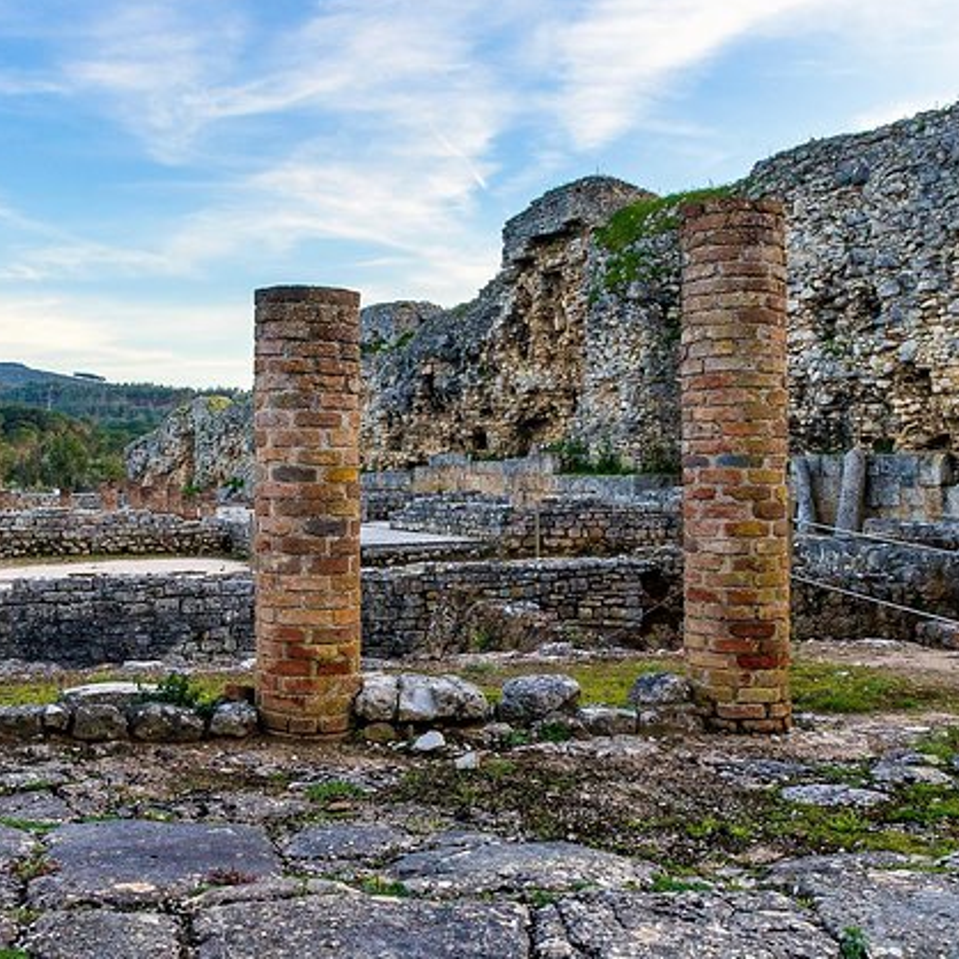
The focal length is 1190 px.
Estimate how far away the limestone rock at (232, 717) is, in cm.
683.6
